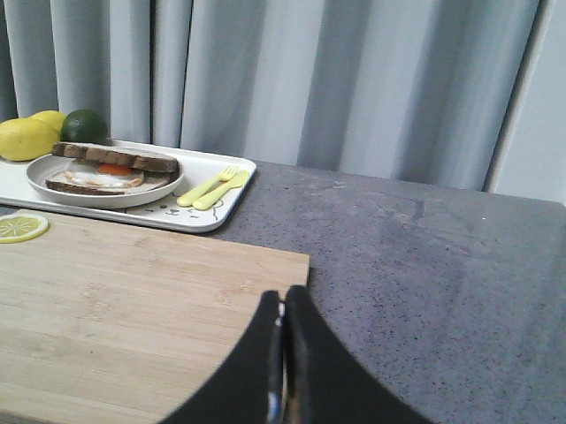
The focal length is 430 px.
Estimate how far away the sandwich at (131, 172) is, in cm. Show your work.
Actual size: about 14.2 cm
Opposite edges: (66, 167), (178, 176)
Apparent size = sqrt((178 - 66)^2 + (176 - 167)^2) = 112 px
Depth = focal length * actual size / apparent size = 430 * 14.2 / 112 = 54.5 cm
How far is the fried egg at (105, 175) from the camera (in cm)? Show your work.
Actual size: about 9.9 cm
Opposite edges: (65, 170), (143, 181)
Apparent size = sqrt((143 - 65)^2 + (181 - 170)^2) = 79 px
Depth = focal length * actual size / apparent size = 430 * 9.9 / 79 = 53.9 cm
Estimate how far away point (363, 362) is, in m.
0.34
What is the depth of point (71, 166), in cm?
57.4
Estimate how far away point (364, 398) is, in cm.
6.5
